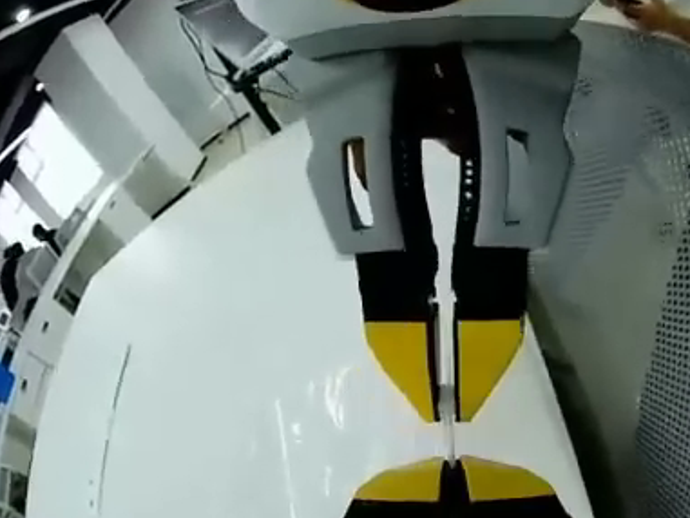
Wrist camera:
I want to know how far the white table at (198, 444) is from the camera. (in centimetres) Approximately 33.2 cm.
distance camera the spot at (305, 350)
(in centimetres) Approximately 32.9 cm.
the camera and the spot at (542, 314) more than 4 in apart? Yep.
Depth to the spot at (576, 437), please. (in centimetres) Approximately 17.9 cm.
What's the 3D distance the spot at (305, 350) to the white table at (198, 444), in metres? Approximately 0.156 m.
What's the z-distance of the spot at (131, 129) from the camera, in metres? Approximately 3.692 m.
